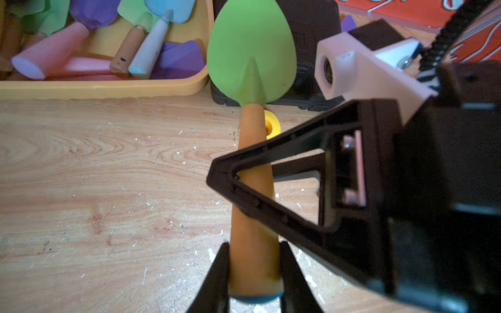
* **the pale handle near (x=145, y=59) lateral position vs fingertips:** Left by 154 mm.
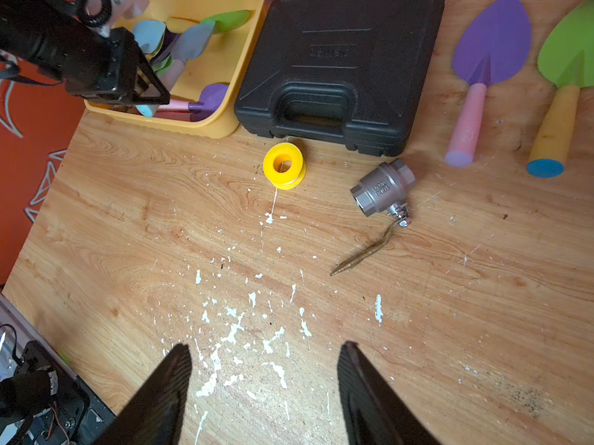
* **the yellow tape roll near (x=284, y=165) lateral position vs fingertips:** Right by 26 mm.
